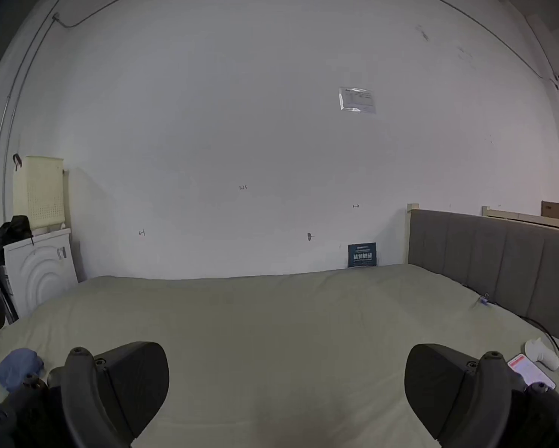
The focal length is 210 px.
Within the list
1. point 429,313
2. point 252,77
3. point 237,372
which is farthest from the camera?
point 252,77

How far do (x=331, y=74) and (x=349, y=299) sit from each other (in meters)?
1.206

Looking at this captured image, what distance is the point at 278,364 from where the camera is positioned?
0.419 meters

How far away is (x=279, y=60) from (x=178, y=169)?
84.6 centimetres

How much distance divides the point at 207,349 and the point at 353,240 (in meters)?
0.937

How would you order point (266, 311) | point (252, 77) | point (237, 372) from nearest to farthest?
point (237, 372) < point (266, 311) < point (252, 77)

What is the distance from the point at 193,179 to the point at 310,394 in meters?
1.074

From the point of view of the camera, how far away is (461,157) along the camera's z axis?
1.121 metres

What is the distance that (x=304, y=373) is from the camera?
38.3 centimetres

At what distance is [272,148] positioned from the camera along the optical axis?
1.077m

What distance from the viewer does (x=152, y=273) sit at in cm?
111.2

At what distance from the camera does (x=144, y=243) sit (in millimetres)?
1095

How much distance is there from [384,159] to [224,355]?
3.996ft

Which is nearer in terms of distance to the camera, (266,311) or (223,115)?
(266,311)

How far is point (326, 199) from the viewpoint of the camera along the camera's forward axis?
1117mm

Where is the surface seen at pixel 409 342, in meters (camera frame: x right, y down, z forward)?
(0.333, 0.298, 0.420)

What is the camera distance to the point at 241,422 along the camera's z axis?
260 mm

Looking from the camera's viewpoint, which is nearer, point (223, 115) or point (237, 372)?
point (237, 372)

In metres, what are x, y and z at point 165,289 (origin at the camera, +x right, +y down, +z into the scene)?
(-0.559, 0.308, 0.906)

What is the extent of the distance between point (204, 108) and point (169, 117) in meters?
0.212

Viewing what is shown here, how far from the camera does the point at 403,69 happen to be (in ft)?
3.423

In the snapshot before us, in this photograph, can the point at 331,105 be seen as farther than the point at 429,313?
Yes

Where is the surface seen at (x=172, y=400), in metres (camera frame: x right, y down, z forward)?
(-0.222, 0.347, 0.293)
